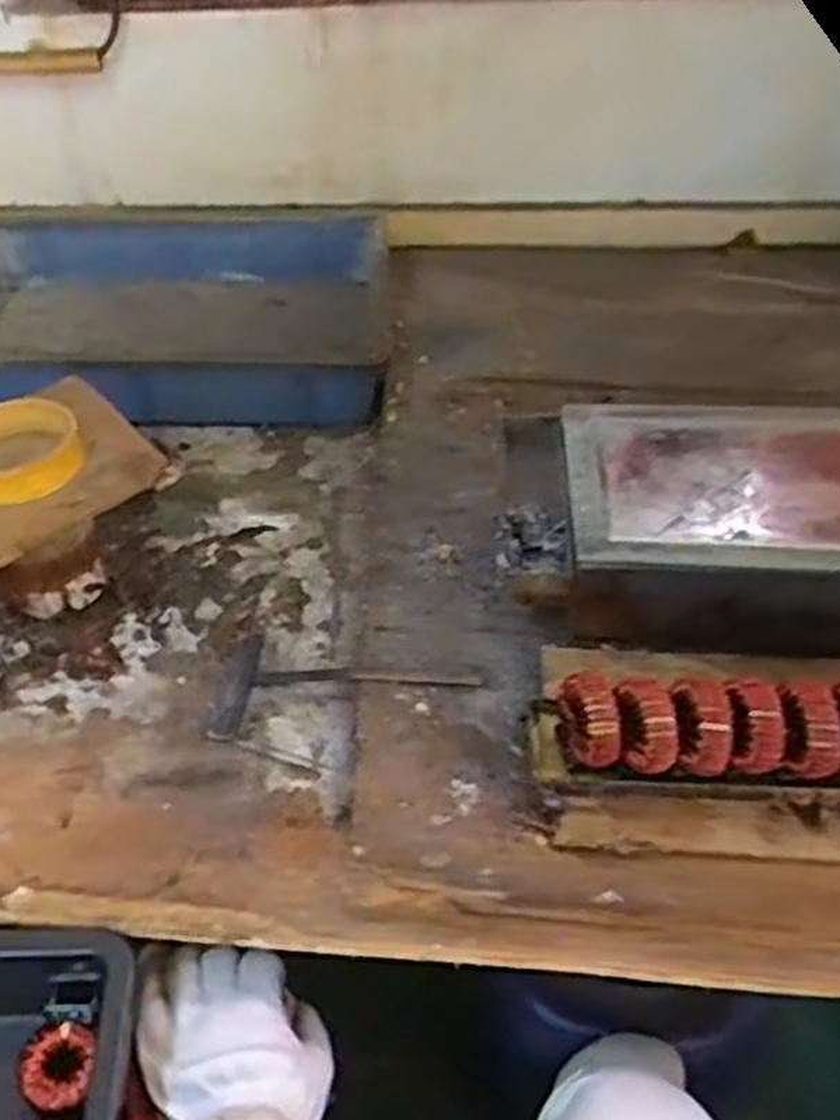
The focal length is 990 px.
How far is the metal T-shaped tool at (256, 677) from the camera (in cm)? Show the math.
Edges: (206, 732), (481, 672)
Real size parallel to the image plane ≈ 18.9 cm
Size in the image = √((481 - 206)² + (732 - 672)²) = 281 px
Depth = focal length · real size / size in the image = 990 · 18.9 / 281 = 66.6 cm
